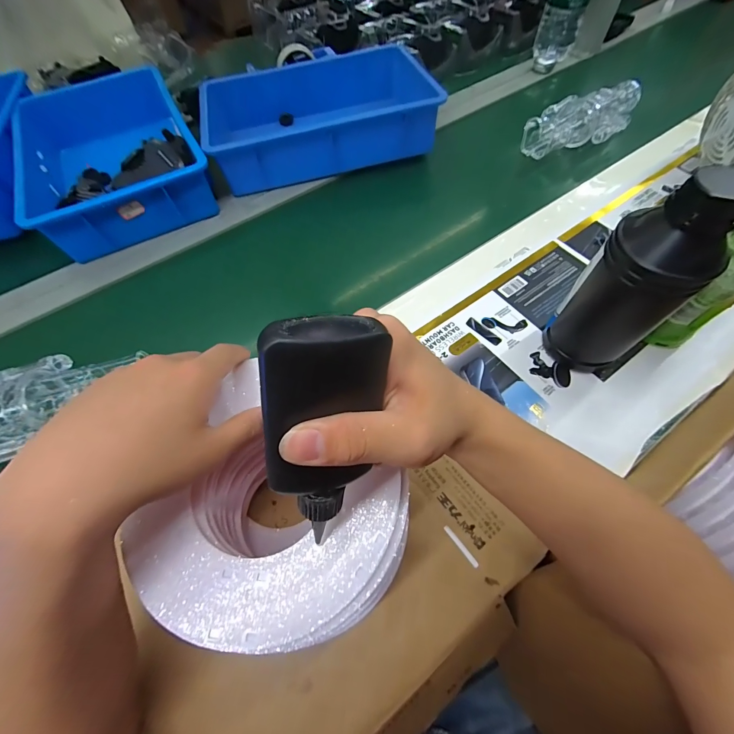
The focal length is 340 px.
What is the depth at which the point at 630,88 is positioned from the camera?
639 mm

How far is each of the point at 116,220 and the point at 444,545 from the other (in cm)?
64.4

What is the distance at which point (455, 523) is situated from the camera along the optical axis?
34.5 cm

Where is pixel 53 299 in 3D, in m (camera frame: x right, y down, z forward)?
(-0.509, -0.109, 0.548)

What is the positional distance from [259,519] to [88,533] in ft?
0.698

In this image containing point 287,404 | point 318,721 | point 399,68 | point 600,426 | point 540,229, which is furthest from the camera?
point 399,68

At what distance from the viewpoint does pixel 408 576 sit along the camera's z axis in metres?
0.332

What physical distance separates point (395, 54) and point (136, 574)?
3.003 ft

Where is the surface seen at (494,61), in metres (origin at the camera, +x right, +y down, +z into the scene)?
(0.310, -0.743, 0.822)

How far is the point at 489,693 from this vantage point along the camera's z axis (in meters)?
0.369

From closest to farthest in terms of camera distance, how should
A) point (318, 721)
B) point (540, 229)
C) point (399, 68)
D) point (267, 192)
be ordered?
point (318, 721) < point (540, 229) < point (267, 192) < point (399, 68)

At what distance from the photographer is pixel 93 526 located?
0.522 ft

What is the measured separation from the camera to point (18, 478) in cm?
15.9

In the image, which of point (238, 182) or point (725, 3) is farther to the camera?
point (725, 3)

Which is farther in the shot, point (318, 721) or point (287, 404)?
point (318, 721)

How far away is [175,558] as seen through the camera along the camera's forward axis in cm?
22.1

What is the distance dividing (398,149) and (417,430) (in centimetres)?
61.8

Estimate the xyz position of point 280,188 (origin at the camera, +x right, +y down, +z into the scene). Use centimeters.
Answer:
(-15.8, -32.4, 61.4)

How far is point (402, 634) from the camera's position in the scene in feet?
1.023

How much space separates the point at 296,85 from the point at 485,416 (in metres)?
0.839

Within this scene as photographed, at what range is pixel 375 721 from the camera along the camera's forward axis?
282 mm

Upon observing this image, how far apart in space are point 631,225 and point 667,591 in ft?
0.921

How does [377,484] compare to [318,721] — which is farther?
[318,721]
